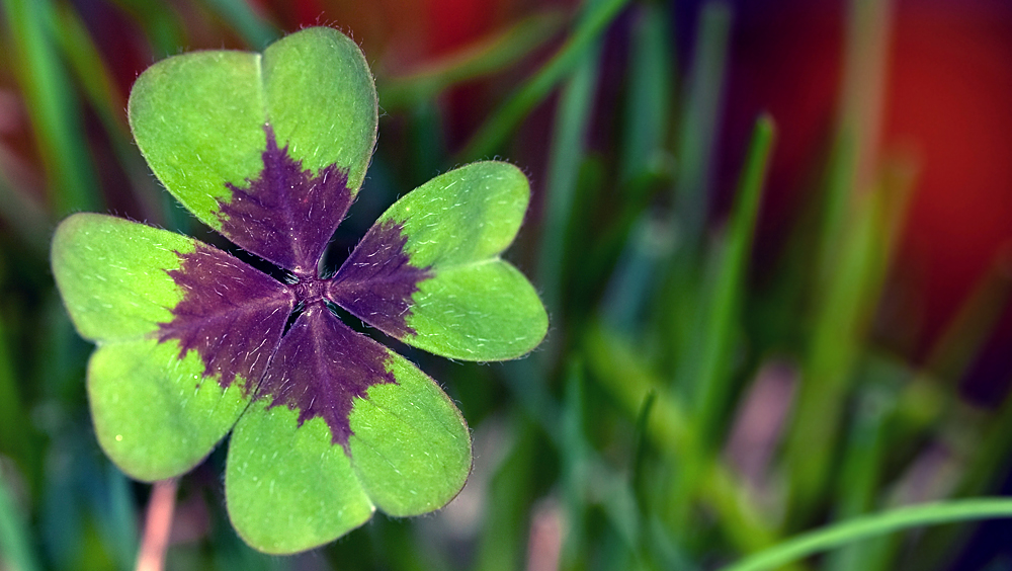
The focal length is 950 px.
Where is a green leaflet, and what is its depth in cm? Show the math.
Location: (129, 355)
Endpoints: (92, 214), (181, 473)
Size in the image = √((181 − 92)² + (473 − 214)²) = 274 px
True size ≈ 2.3 cm
Depth = focal length × true size ÷ size in the image = 950 × 2.3 ÷ 274 = 8.0 cm
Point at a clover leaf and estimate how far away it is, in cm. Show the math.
Location: (290, 331)
Endpoints: (222, 52), (355, 525)
Size in the image = √((355 − 222)² + (525 − 52)²) = 491 px
True size ≈ 4.4 cm
Depth = focal length × true size ÷ size in the image = 950 × 4.4 ÷ 491 = 8.5 cm
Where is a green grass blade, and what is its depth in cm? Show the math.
Location: (732, 286)
Endpoints: (704, 437), (765, 115)
Size in the image = √((765 − 704)² + (437 − 115)²) = 328 px
True size ≈ 4.1 cm
Depth = focal length × true size ÷ size in the image = 950 × 4.1 ÷ 328 = 11.9 cm
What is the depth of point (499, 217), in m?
0.086
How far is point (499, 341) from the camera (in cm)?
8.4
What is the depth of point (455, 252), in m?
0.088
